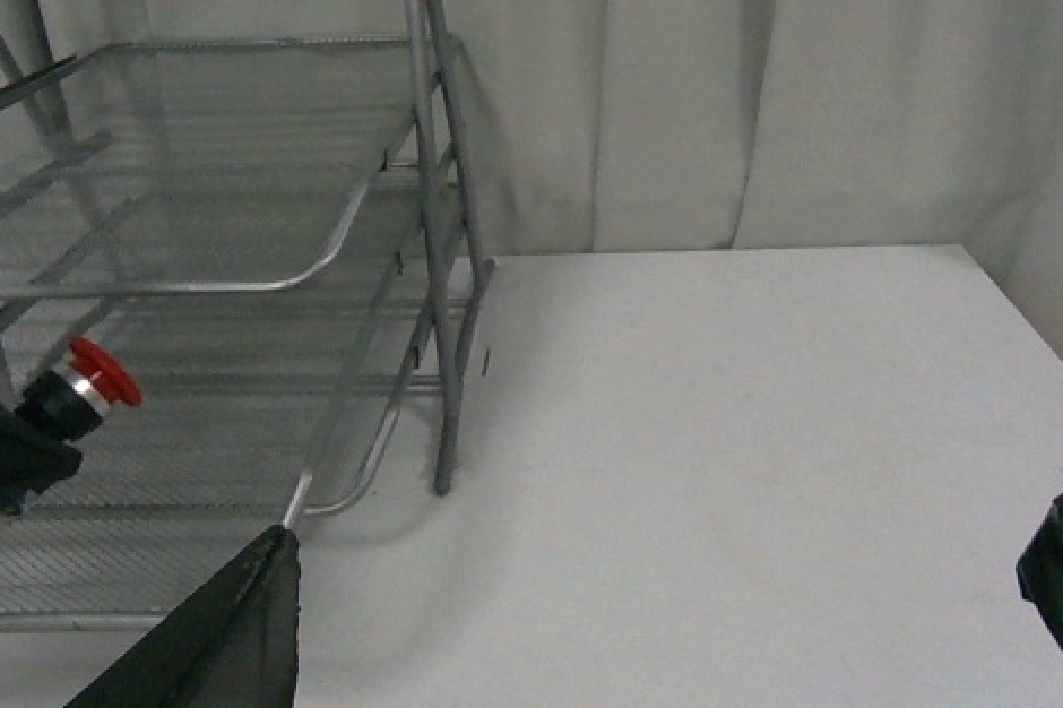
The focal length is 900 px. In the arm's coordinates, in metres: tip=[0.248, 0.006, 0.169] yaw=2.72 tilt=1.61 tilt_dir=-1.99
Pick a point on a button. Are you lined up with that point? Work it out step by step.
Button: at (107, 372)
Spot straight below the gripper: below the image
Error right in the image: about -0.196 m
Error up in the image: about 0.235 m
Image right, in the arm's axes = (cos(yaw), sin(yaw)) = (cos(2.72), sin(2.72)) = (-0.912, 0.409)
Image up, in the arm's axes = (-sin(yaw), cos(yaw)) = (-0.409, -0.912)
Move = error right * image right + error up * image up = -0.196 * (-0.912, 0.409) + 0.235 * (-0.409, -0.912) = (0.083, -0.294) m
New position = tip + move = (0.248, 0.006) + (0.083, -0.294) = (0.331, -0.288) m
Length of the move = sqrt(0.083^2 + (-0.294)^2) = 0.305 m
Lined up (within 0.02 m)? 0.305 >= 0.02, so no
